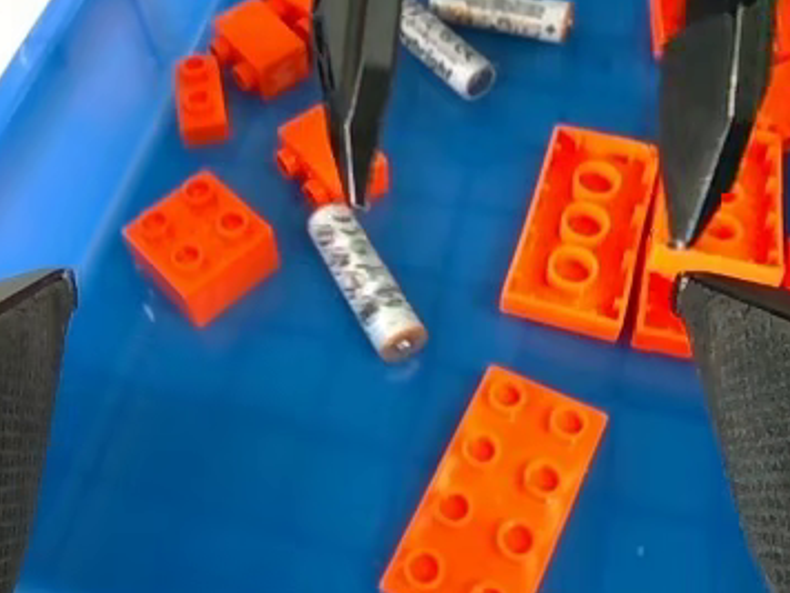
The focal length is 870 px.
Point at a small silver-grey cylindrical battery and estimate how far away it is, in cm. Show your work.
Location: (362, 274)
Opposite edges: (320, 210), (411, 357)
Size in the image = √((411 − 320)² + (357 − 210)²) = 173 px
Physical size ≈ 4.7 cm
Depth = focal length × physical size ÷ size in the image = 870 × 4.7 ÷ 173 = 23.6 cm
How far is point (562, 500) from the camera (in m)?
0.187
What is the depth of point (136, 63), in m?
0.261
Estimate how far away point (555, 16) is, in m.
0.268
